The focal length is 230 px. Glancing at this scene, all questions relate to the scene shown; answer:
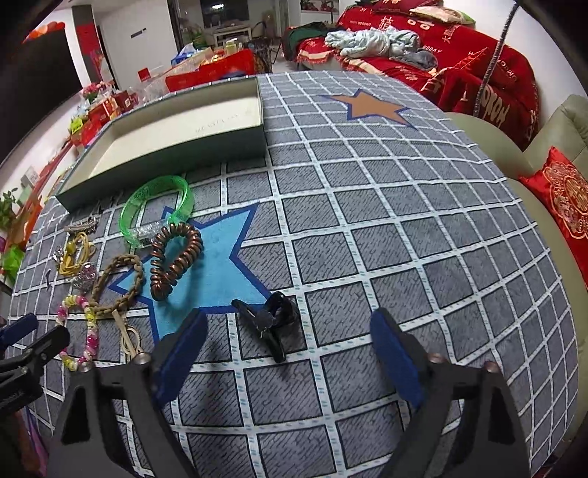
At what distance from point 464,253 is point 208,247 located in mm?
189

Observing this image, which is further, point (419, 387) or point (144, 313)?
point (144, 313)

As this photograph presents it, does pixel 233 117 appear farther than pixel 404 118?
Yes

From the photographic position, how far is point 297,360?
111 millimetres

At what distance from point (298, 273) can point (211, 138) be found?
0.142 metres

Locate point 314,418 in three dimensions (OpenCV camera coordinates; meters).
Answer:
(0.014, 0.086, 0.093)

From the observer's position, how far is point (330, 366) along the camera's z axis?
107 mm

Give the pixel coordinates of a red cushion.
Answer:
(566,199)

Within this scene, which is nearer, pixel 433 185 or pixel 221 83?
pixel 433 185

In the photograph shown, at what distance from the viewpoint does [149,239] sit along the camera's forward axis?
0.156 meters

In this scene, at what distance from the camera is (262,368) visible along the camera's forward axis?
11.1 centimetres

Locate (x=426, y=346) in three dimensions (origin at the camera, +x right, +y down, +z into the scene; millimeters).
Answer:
(78, 54, 102)

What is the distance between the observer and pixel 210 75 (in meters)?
0.588

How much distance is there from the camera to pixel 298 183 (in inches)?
7.18

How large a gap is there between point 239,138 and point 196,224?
87 millimetres

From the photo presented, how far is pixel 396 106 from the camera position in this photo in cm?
25.6

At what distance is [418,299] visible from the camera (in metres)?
0.118
